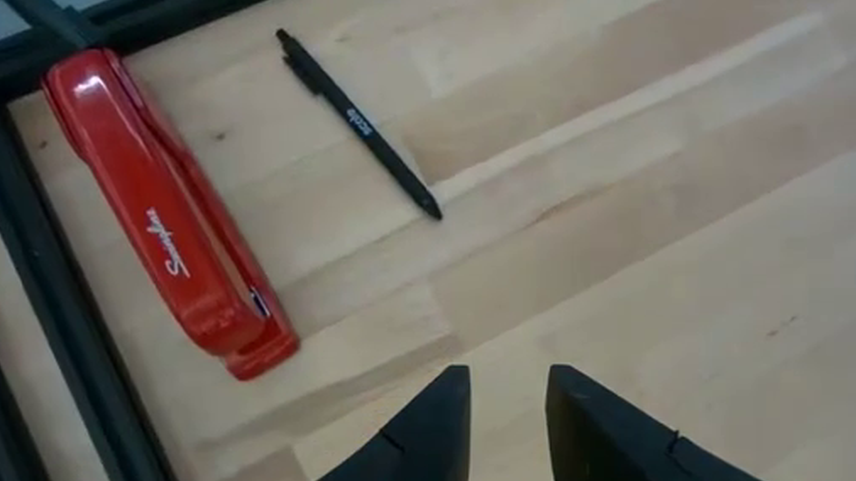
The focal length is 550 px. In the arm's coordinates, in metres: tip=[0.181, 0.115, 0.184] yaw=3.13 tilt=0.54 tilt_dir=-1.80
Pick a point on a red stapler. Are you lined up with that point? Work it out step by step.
Red stapler: pixel (168, 210)
Going straight down, the gripper lands at: (435, 399)
Offset right in the image ~ -0.127 m
Offset up in the image ~ 0.085 m
Image right, in the arm's axes = (cos(yaw), sin(yaw)) = (cos(3.13), sin(3.13)) = (-1.000, 0.012)
Image up, in the arm's axes = (-sin(yaw), cos(yaw)) = (-0.012, -1.000)
Move = offset right * image right + offset up * image up = -0.127 * (-1.000, 0.012) + 0.085 * (-0.012, -1.000) = (0.126, -0.087) m
Goal = tip + move = (0.181, 0.115) + (0.126, -0.087) = (0.307, 0.028) m
Length of the move = sqrt(0.126**2 + (-0.087)**2) = 0.153 m
Lined up (within 0.02 m)? 0.153 >= 0.02, so no
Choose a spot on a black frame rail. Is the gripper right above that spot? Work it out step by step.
Black frame rail: pixel (31, 295)
Going straight down, the gripper lands at: (435, 399)
Offset right in the image ~ -0.209 m
Offset up in the image ~ 0.053 m
Image right, in the arm's axes = (cos(yaw), sin(yaw)) = (cos(3.13), sin(3.13)) = (-1.000, 0.012)
Image up, in the arm's axes = (-sin(yaw), cos(yaw)) = (-0.012, -1.000)
Move = offset right * image right + offset up * image up = -0.209 * (-1.000, 0.012) + 0.053 * (-0.012, -1.000) = (0.208, -0.056) m
Goal = tip + move = (0.181, 0.115) + (0.208, -0.056) = (0.389, 0.059) m
Length of the move = sqrt(0.208**2 + (-0.056)**2) = 0.215 m
Lined up (within 0.02 m)? 0.215 >= 0.02, so no
